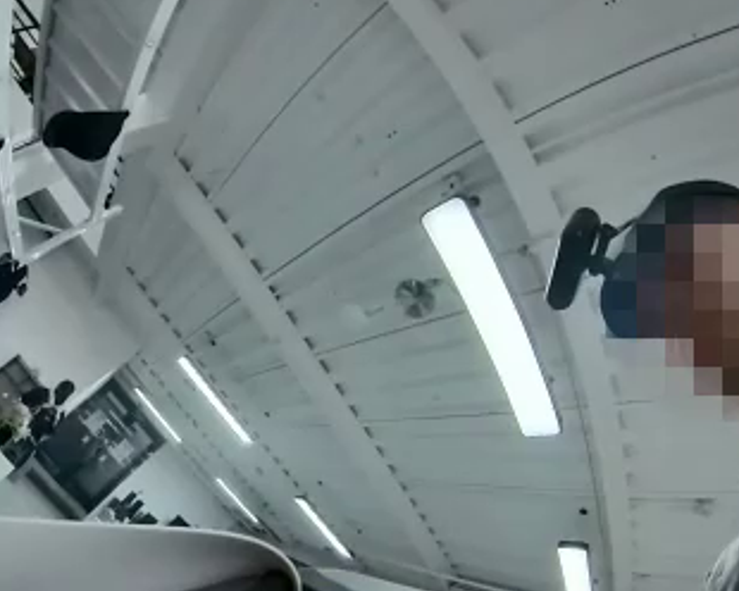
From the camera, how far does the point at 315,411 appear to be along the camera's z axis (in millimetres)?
2801

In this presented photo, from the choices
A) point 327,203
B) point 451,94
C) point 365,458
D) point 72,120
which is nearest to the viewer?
point 72,120

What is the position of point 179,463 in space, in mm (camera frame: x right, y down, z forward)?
(-2176, 1918, 3472)

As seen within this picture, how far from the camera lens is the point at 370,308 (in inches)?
86.66

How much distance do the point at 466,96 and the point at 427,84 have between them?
9.24 inches

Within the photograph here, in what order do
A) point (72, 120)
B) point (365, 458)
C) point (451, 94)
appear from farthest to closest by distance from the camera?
point (365, 458), point (451, 94), point (72, 120)

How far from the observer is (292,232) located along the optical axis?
7.244 ft

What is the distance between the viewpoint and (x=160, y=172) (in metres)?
2.23

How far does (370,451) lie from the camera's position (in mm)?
2763

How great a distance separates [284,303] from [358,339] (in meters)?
0.58

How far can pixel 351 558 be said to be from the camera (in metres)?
3.65

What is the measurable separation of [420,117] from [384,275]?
827 millimetres

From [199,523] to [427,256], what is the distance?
12.941 feet

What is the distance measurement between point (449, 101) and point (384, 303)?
1093mm

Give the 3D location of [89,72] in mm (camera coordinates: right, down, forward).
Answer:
(-826, -781, 900)

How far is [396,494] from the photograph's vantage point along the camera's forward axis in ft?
9.28

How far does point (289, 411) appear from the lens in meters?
2.94

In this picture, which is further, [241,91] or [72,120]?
[241,91]

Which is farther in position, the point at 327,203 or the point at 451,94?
the point at 327,203

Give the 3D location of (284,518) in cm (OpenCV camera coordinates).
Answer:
(-92.3, 262.5, 363.3)

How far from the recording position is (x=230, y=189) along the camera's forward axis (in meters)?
2.25

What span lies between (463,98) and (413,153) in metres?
0.37

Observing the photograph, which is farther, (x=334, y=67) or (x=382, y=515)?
(x=382, y=515)
